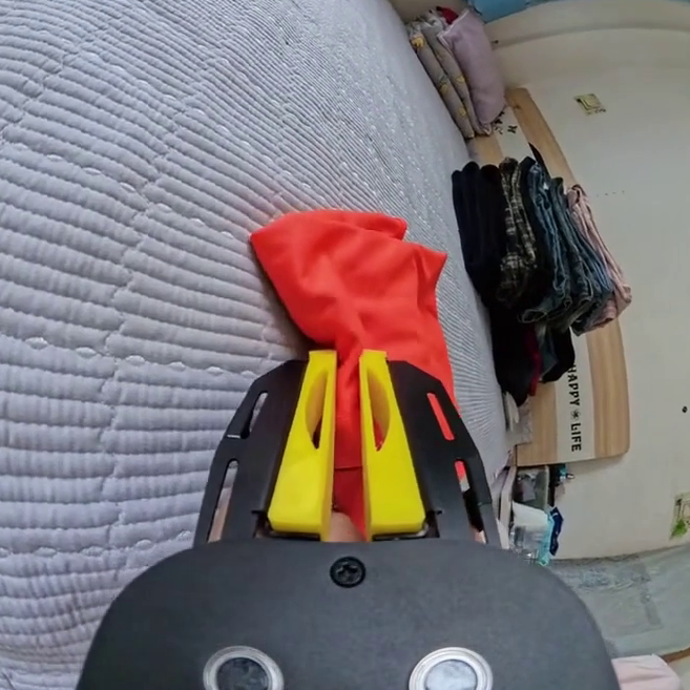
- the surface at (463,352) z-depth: 51.4 centimeters
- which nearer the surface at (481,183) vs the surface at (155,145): The surface at (155,145)
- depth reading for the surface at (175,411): 10.4 centimeters
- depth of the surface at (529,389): 95.5 centimeters
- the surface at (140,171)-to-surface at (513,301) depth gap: 67.9 centimeters
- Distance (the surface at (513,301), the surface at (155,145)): 89.1 centimeters
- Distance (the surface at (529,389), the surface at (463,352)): 65.9 centimeters
